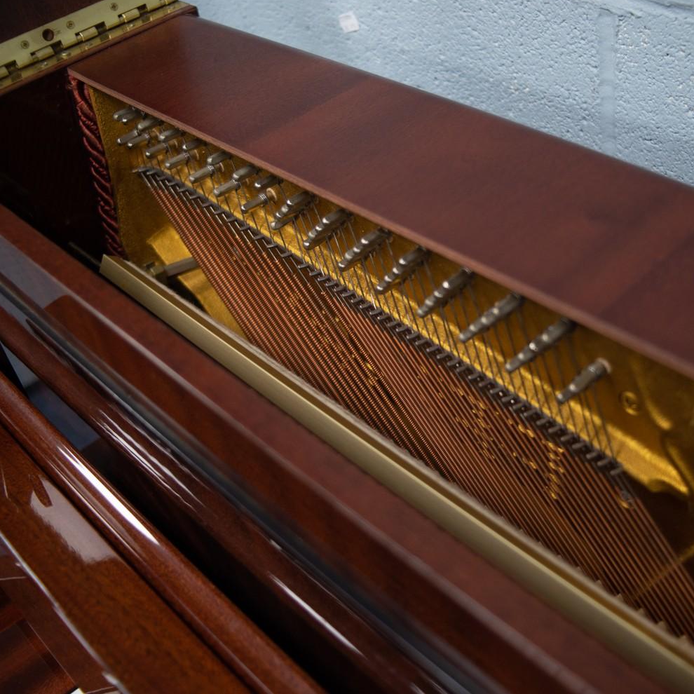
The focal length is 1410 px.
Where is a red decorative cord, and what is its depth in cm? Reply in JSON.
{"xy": [98, 167], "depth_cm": 107.0}
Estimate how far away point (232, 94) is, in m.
0.931
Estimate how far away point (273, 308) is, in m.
0.942
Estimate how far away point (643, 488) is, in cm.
75.7
